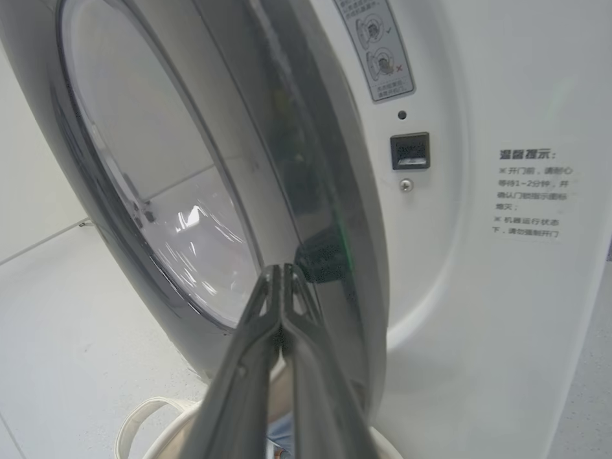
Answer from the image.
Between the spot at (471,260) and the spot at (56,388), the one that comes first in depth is the spot at (471,260).
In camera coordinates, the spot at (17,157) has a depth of 159 cm.
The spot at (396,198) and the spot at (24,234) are 220 cm apart.
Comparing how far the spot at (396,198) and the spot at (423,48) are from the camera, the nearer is the spot at (423,48).
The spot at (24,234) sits 165 cm from the camera.
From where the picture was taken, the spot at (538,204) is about 16 cm away.
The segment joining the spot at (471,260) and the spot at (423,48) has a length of 12 cm.
